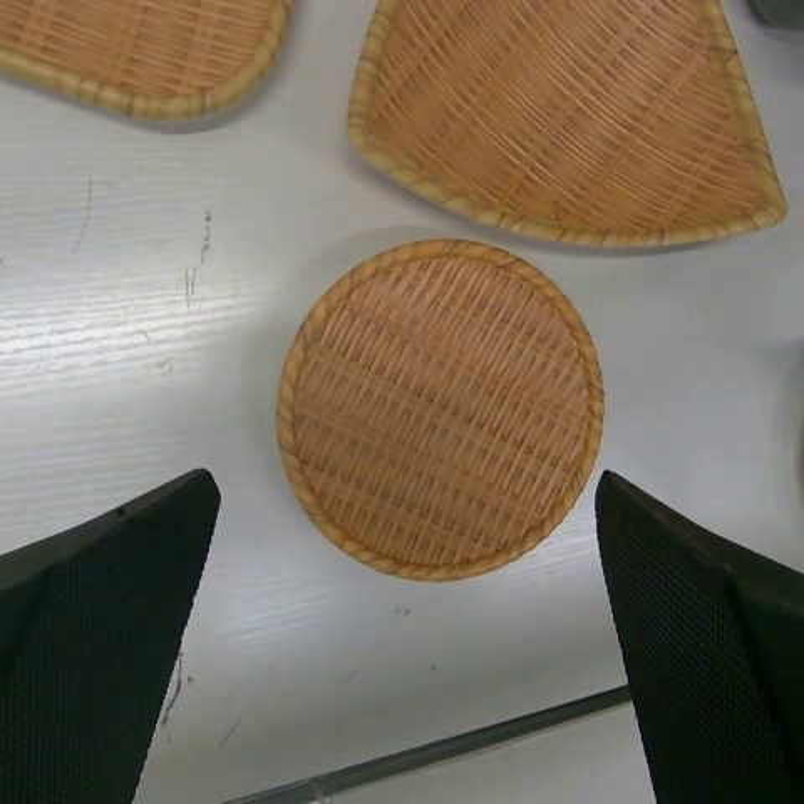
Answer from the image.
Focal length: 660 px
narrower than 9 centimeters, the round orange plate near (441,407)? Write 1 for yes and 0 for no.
0
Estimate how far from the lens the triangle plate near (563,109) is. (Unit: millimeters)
352 millimeters
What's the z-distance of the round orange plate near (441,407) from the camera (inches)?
13.7 inches
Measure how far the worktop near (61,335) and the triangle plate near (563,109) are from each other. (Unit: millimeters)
279 millimeters
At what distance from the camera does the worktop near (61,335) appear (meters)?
0.305 meters
